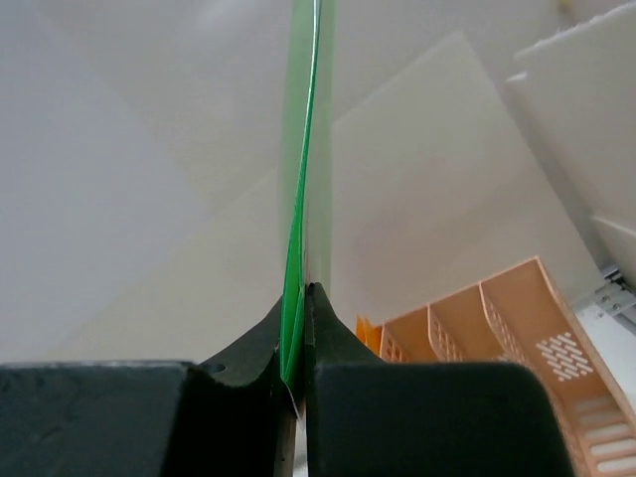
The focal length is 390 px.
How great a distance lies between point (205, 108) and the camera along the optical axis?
0.674 meters

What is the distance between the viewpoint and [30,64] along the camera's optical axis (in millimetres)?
658

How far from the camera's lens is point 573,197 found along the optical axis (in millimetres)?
704

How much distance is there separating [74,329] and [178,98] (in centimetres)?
52.8

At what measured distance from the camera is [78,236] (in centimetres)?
74.8

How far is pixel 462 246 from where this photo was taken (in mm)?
746

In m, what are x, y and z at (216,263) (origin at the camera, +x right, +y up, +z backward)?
(-0.202, -0.043, -0.763)

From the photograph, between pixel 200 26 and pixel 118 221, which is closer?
pixel 200 26

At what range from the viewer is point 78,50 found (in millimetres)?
651

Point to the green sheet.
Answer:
(303, 189)

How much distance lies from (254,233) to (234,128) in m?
0.192

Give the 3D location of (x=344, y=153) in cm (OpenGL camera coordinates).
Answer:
(4.3, 15.5, -69.6)

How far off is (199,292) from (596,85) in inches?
28.03

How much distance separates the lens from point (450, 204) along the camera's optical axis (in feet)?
2.365

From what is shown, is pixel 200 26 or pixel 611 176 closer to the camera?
pixel 611 176

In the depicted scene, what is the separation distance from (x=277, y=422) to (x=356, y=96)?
2.199ft

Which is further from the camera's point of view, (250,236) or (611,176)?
(250,236)

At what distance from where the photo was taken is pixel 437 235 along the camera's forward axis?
74.0cm
